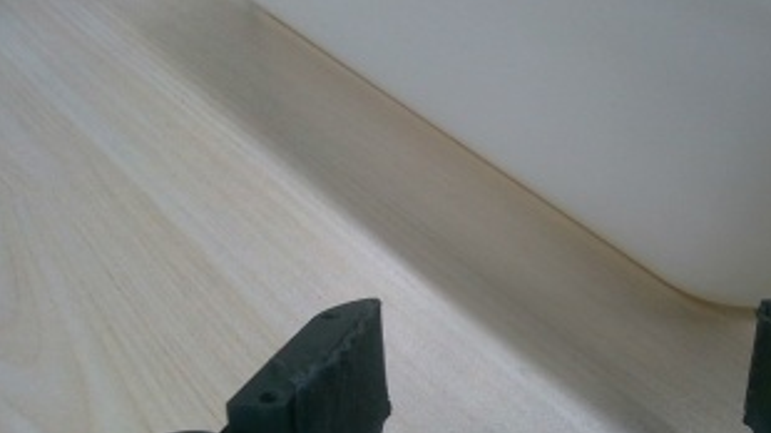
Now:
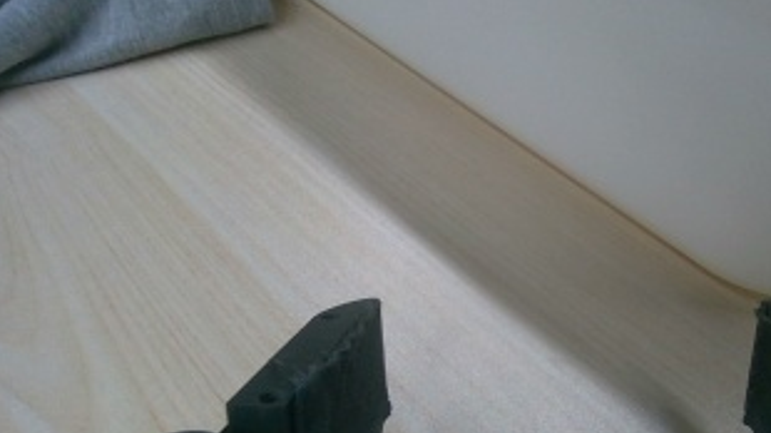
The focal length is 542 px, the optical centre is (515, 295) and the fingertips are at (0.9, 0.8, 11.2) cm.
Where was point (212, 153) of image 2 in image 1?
[203, 181]
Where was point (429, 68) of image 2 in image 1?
[405, 96]
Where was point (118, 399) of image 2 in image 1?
[115, 414]
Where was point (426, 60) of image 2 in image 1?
[402, 89]
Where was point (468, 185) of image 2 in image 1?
[444, 206]
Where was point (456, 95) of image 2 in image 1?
[431, 122]
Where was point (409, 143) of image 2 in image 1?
[388, 167]
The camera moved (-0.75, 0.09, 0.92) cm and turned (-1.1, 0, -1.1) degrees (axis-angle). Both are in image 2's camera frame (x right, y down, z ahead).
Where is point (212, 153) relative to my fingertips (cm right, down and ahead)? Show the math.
In image 1: (203, 181)
Lens distortion: small
Corrected for the turn = (203, 181) rotated by (1.1, 0, 1.1) degrees = (204, 164)
Parallax in y = 164 - 153 = 11 px
Pixels from centre = 164 - 295 = -131 px
Depth = (focal length × move down - pixels from centre × move ahead) / parallax = (542 × 0.09 - (-131) × 0.92) / 11 = (48.78 - (-120.52)) / 11 = 169.3 / 11 = 15.4 cm
Right of the camera = (x - centre x) × depth / focal length = (212 - 515) × 15.4 / 542 = -8.6 cm
Down from the camera = (y - centre y) × depth / focal length = (153 - 295) × 15.4 / 542 = -4.0 cm
From the fingertips = (right, down, depth) - fingertips = (-8.6, -4.0, 15.4) - (0.9, 0.8, 11.2) = (-9.5, -4.8, 4.2) cm
Would closing now pinch that exact spot? no
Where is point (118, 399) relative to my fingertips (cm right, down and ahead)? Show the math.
In image 1: (115, 414)
Lens distortion: small
Corrected for the turn = (115, 414) rotated by (1.1, 0, 1.1) degrees = (114, 395)
Parallax in x = 114 - 118 = -4 px, too small to triangulate
Estimated depth ≈ 12.0 cm
Right of the camera = (x - centre x) × depth / focal length = (118 - 515) × 12.0 / 542 = -8.8 cm
Down from the camera = (y - centre y) × depth / focal length = (399 - 295) × 12.0 / 542 = 2.3 cm
From the fingertips = (right, down, depth) - fingertips = (-8.8, 2.3, 12.0) - (0.9, 0.8, 11.2) = (-9.7, 1.5, 0.8) cm
Would closing now pinch that exact spot? no
